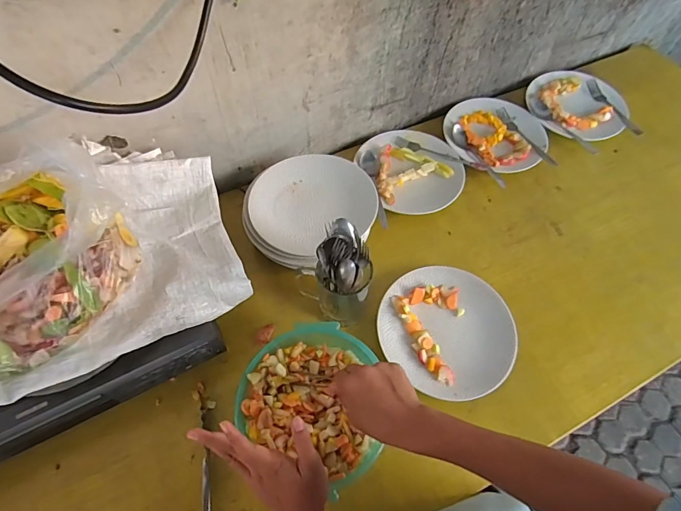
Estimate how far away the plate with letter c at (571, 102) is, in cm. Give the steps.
Endpoints: (525, 94), (625, 127)
Physical size ≈ 22.5 cm
Apparent size = √((625 - 525)² + (127 - 94)²) = 105 px
Focal length ≈ 410 px
Depth = focal length × physical size / apparent size = 410 × 22.5 / 105 = 87.9 cm
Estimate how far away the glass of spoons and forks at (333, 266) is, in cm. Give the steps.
Endpoints: (363, 240), (320, 309)
Physical size ≈ 11.3 cm
Apparent size = √((363 - 320)² + (309 - 240)²) = 81 px
Depth = focal length × physical size / apparent size = 410 × 11.3 / 81 = 57.2 cm
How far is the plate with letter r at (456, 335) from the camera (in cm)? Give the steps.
Endpoints: (376, 333), (517, 333)
Physical size ≈ 21.3 cm
Apparent size = 517 - 376 = 141 px
Depth = focal length × physical size / apparent size = 410 × 21.3 / 141 = 61.9 cm
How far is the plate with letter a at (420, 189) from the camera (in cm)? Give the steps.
Endpoints: (359, 166), (464, 166)
Physical size ≈ 19.8 cm
Apparent size = 464 - 359 = 105 px
Depth = focal length × physical size / apparent size = 410 × 19.8 / 105 = 77.3 cm
